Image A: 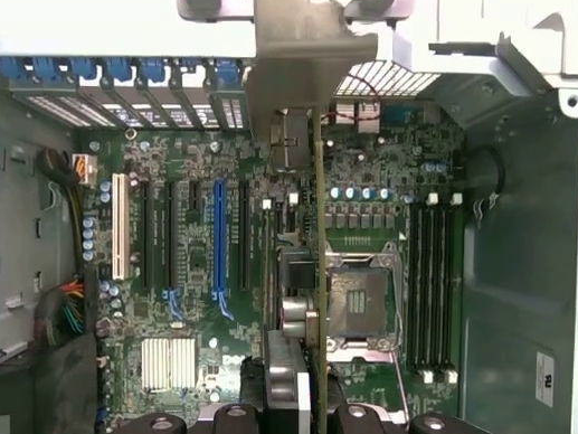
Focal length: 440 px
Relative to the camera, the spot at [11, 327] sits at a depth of 26.5 cm.
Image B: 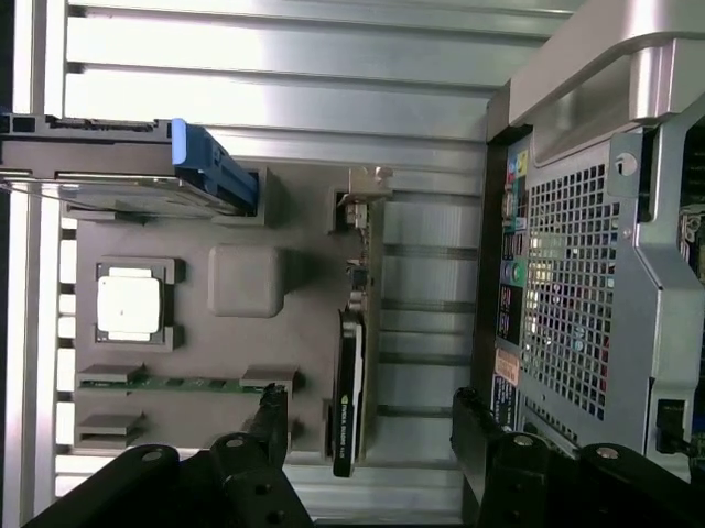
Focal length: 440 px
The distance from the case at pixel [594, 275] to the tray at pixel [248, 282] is 15.0 cm.
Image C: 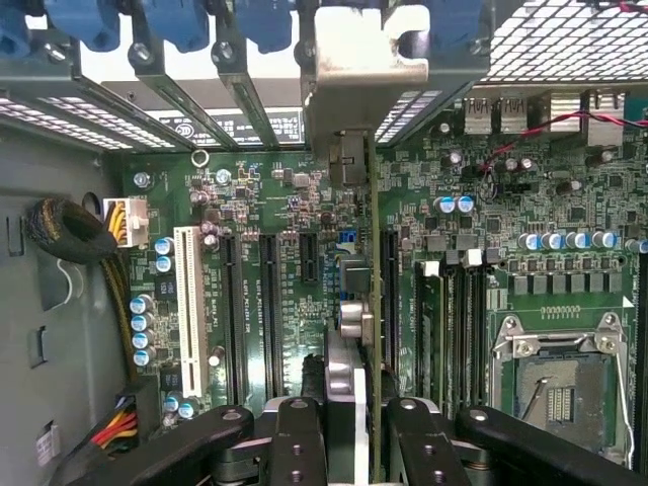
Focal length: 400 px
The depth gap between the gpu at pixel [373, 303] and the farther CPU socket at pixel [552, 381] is 9.2 cm.
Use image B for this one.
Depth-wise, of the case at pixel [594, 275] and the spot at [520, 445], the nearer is the spot at [520, 445].
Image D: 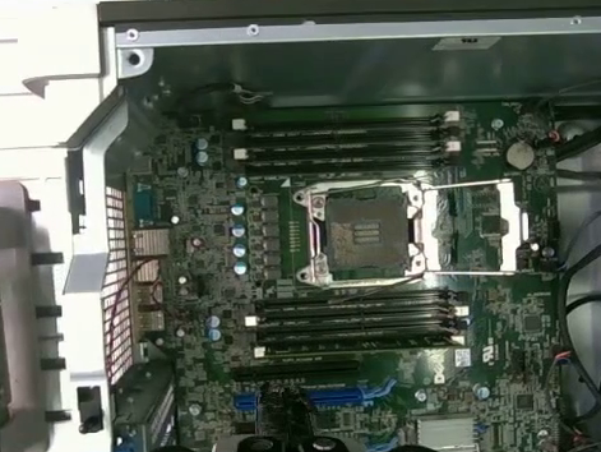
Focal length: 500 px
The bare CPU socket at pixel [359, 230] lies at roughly 36.3 cm from the camera.
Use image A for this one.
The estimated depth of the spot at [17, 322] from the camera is 27.2 cm.
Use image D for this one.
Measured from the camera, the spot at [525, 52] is 26.3 cm away.
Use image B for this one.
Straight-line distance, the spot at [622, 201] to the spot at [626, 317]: 4.7 cm.
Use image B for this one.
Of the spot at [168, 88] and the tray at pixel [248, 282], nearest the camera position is the tray at pixel [248, 282].
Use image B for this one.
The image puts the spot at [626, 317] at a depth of 16.7 cm.
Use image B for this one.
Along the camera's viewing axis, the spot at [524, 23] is 31.4 cm out.
